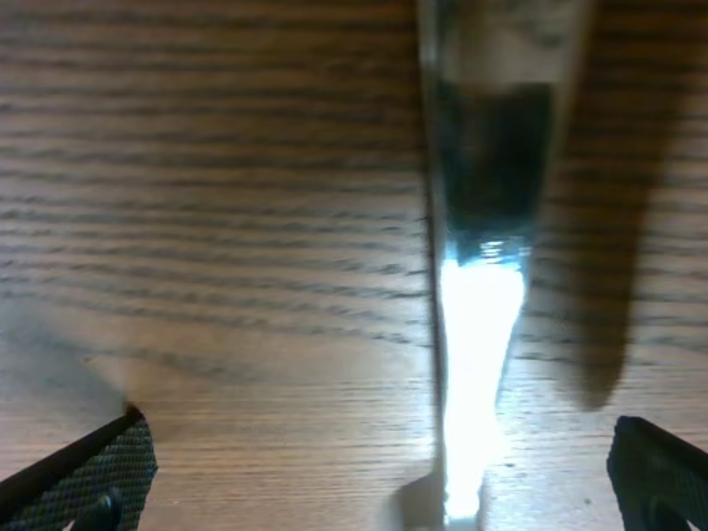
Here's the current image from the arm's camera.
> Find the depth of pixel column 427, row 68. Roughly is fine. Write numbers in words.
six centimetres
> Depth of pixel column 466, row 421 minus depth of pixel column 52, row 278? Roughly is fine. Write numbers in words.
two centimetres
> Which is nearer in depth, pixel column 329, row 73 or pixel column 15, row 342?
pixel column 329, row 73
> Pixel column 466, row 421 and pixel column 133, row 208: distance? Roughly is fine. Write numbers in words.
seven centimetres
> Let me know the depth of pixel column 133, row 208. Roughly is fine. Write numbers in words.
seven centimetres
> Pixel column 329, row 73 and pixel column 105, row 295: distance? Roughly is fine. Write numbers in words.
five centimetres
> Find the depth of pixel column 105, row 295. Roughly is fine. Write numbers in words.
eight centimetres
